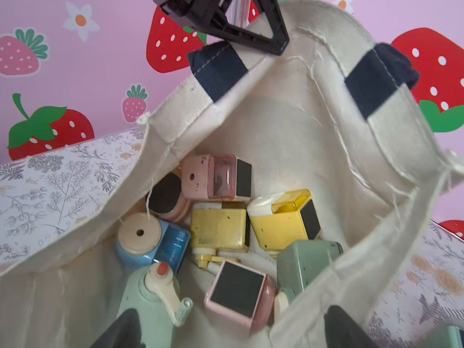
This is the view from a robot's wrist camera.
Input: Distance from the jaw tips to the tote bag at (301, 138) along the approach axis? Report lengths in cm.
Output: around 20.8 centimeters
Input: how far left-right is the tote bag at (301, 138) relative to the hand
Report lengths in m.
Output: right 0.078 meters
